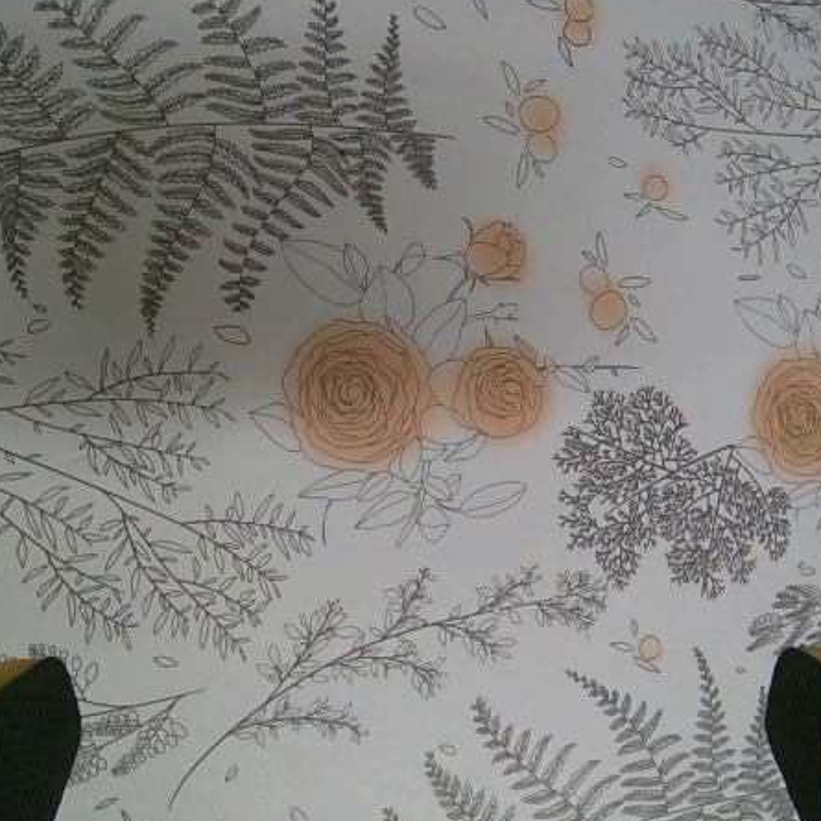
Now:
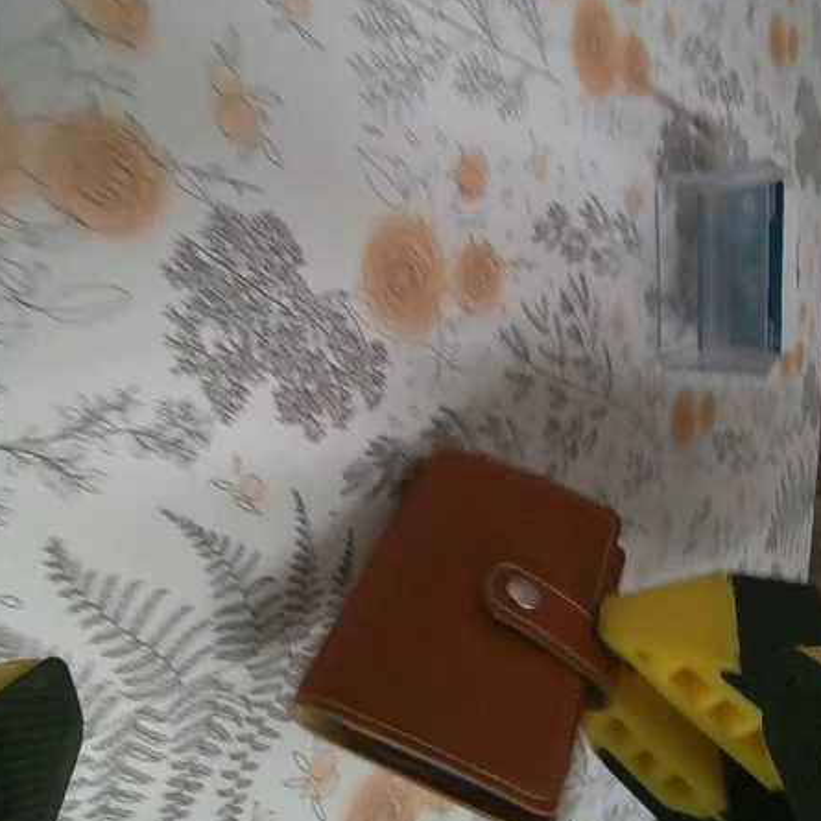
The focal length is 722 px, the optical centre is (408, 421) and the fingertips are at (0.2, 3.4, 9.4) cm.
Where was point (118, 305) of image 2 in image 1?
[518, 496]
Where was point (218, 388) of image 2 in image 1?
[610, 556]
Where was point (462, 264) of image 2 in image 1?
out of view
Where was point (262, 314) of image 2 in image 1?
[648, 481]
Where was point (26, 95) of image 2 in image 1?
[437, 345]
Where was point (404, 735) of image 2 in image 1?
out of view
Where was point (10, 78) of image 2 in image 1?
[425, 336]
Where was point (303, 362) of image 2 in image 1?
[693, 521]
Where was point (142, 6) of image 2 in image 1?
[520, 243]
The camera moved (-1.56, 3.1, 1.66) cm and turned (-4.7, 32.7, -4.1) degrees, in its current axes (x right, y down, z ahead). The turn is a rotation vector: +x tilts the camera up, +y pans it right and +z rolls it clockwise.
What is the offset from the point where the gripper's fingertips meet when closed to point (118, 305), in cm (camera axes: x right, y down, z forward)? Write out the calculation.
Same point in image 1: (518, 496)
Lens distortion: small
Without the rotation = (518, 496) rotated by (4.7, -32.7, 4.1) degrees = (83, 431)
Disparity in y = 431 - 305 = 126 px
Pixels from centre = 431 - 421 = 10 px
Depth = (focal length * move down - pixels from centre * move ahead) / disparity = (722 * 3.1 - 10 * 1.66) / 126 = (2238.2 - 16.6) / 126 = 2221.6 / 126 = 17.6 cm
Right of the camera = (x - centre x) * depth / focal length = (118 - 408) * 17.6 / 722 = -7.1 cm
Down from the camera = (y - centre y) * depth / focal length = (305 - 421) * 17.6 / 722 = -2.8 cm
Offset = (right, down, depth) - fingertips = (-7.1, -2.8, 17.6) - (0.2, 3.4, 9.4) = (-7.3, -6.2, 8.2) cm
Between the fingers? no
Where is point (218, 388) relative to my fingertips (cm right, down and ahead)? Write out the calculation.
Same point in image 1: (610, 556)
Lens distortion: small
Without the rotation = (610, 556) rotated by (4.7, -32.7, 4.1) degrees = (178, 494)
Disparity in y = 494 - 388 = 106 px
Pixels from centre = 494 - 421 = 73 px
Depth = (focal length * move down - pixels from centre * move ahead) / disparity = (722 * 3.1 - 73 * 1.66) / 106 = (2238.2 - 121.18) / 106 = 2117.02 / 106 = 20.0 cm
Right of the camera = (x - centre x) * depth / focal length = (218 - 408) * 20.0 / 722 = -5.3 cm
Down from the camera = (y - centre y) * depth / focal length = (388 - 421) * 20.0 / 722 = -0.9 cm
Offset = (right, down, depth) - fingertips = (-5.3, -0.9, 20.0) - (0.2, 3.4, 9.4) = (-5.5, -4.3, 10.6) cm
Between the fingers? no
